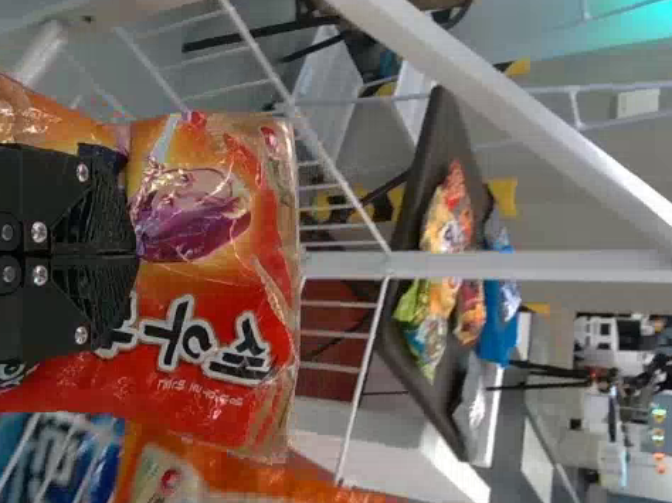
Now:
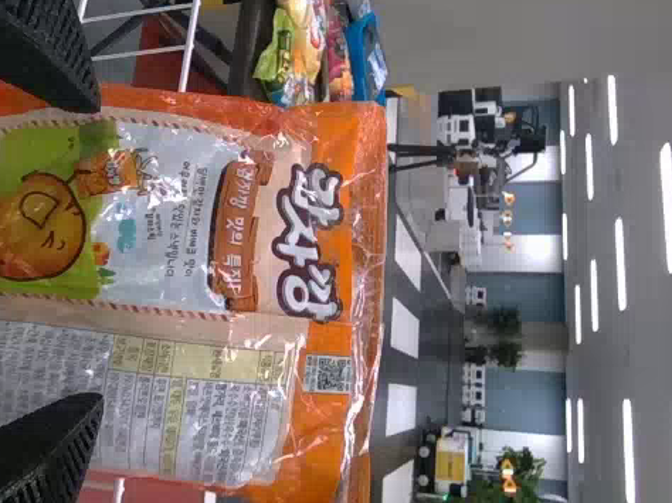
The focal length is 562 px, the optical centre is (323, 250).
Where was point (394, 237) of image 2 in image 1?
[522, 444]
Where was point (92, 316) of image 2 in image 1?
out of view
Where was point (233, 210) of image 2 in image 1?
out of view
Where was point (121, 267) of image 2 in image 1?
out of view
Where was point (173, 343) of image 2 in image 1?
out of view
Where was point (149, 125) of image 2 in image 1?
out of view
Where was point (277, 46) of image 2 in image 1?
[417, 289]
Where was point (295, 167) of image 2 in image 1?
out of view
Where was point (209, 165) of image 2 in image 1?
out of view
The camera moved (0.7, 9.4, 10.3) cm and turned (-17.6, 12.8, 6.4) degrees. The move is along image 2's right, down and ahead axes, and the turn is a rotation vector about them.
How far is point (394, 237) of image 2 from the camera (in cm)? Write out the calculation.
Same point in image 1: (522, 444)
Lens distortion: small
With the camera's turn undone = (522, 444) rotated by (17.6, -12.8, -6.4) degrees = (391, 245)
Shift in y = 245 - 237 = 8 px, too small to triangulate
Depth by eye ≈ 607.2 cm
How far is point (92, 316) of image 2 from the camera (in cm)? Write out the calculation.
Same point in image 1: out of view, so can't triangulate
Depth by eye ≈ 18.1 cm
